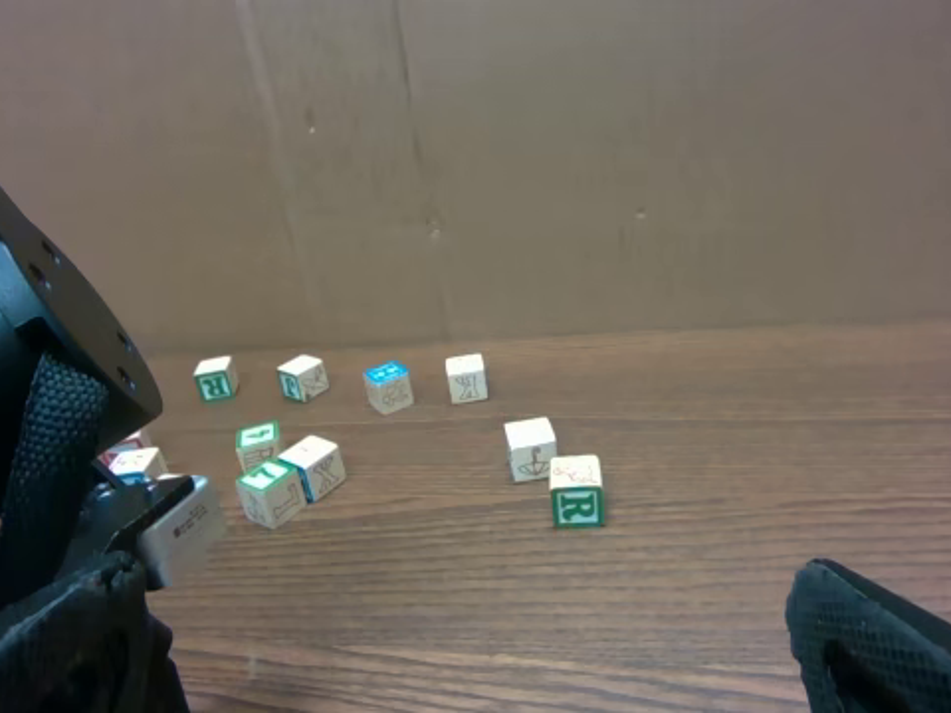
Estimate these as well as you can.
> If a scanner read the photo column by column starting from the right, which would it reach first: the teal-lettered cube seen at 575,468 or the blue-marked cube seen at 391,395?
The teal-lettered cube
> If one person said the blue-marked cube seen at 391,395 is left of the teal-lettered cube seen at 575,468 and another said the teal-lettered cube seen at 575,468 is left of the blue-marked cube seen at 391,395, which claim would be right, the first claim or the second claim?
The first claim
